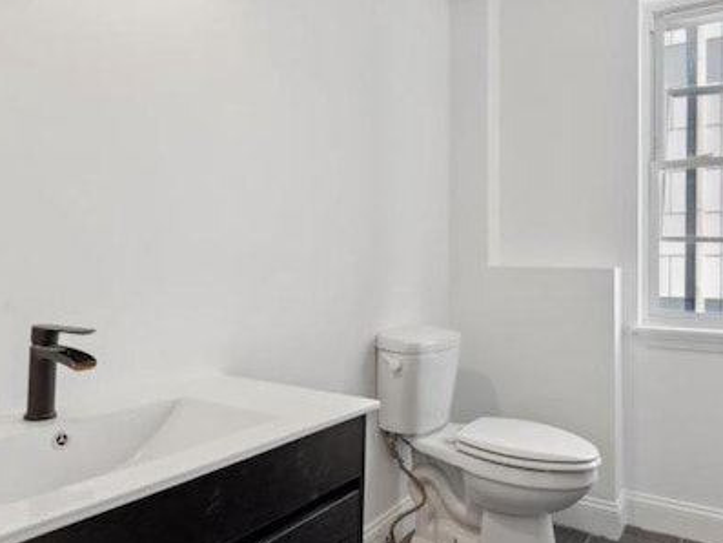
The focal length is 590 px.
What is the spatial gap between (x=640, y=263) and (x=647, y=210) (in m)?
0.24

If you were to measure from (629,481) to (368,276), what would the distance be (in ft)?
4.65

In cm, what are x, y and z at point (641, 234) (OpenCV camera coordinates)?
(119, -16, 243)

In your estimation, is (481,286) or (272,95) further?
(481,286)

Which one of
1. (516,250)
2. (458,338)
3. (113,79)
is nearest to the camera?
(113,79)

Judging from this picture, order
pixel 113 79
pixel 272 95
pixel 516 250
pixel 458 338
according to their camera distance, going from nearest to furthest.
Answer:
pixel 113 79
pixel 272 95
pixel 458 338
pixel 516 250

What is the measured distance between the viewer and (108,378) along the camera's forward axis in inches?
52.2

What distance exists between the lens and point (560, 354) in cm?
242

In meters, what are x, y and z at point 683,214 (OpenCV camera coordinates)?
(1.36, -0.24, 2.42)

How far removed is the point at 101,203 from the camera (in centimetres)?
132

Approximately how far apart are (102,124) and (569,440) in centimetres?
170

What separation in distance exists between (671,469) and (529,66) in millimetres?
1835

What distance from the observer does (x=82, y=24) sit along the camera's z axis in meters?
1.28

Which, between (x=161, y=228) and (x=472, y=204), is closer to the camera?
(x=161, y=228)

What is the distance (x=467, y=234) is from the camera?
2654 millimetres

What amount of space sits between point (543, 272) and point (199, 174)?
5.01 feet

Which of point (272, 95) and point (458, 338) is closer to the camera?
point (272, 95)

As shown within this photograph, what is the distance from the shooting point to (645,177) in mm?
2456

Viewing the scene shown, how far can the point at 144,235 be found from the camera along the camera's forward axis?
1408mm

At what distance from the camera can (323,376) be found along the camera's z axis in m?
1.95

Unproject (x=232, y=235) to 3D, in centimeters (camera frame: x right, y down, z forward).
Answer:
(-35, -10, 163)

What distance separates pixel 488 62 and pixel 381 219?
0.99 meters

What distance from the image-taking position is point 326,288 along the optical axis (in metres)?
1.96
